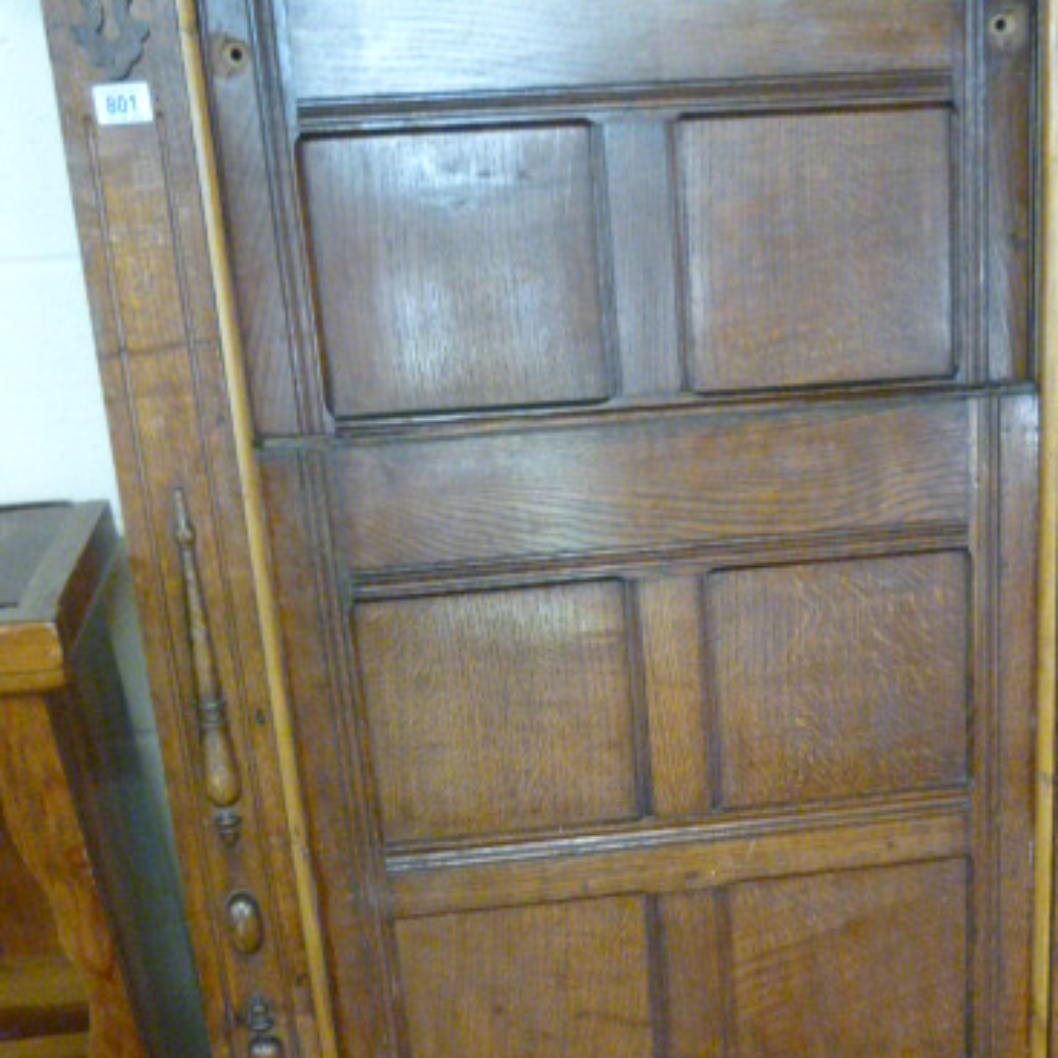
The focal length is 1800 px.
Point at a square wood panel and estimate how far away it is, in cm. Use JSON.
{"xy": [456, 269], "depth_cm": 175.9}
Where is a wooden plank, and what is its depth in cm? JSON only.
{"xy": [621, 30], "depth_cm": 171.8}
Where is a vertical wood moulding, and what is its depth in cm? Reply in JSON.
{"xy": [283, 742], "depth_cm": 181.7}
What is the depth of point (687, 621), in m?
1.881
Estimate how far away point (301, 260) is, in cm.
173.0
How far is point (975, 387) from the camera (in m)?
1.827
